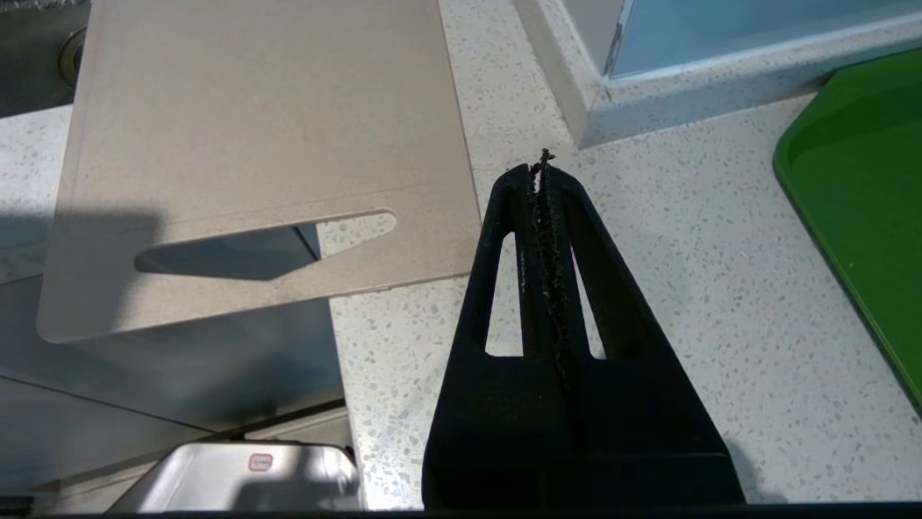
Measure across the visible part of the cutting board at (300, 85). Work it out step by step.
Real size ≈ 24.7 cm
Opposite edges: (71, 124), (447, 61)
Size in pixels = √((447 − 71)² + (124 − 61)²) = 381 px
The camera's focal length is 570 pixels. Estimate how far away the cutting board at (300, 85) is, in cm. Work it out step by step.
Distance = focal length × real size ÷ size in pixels = 570 × 24.7 ÷ 381 = 37.0 cm
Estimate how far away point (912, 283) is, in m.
0.33
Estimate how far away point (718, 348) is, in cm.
30.9
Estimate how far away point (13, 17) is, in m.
0.70
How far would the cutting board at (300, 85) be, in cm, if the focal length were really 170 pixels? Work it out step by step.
Distance = focal length × real size ÷ size in pixels = 170 × 24.7 ÷ 381 = 11.0 cm
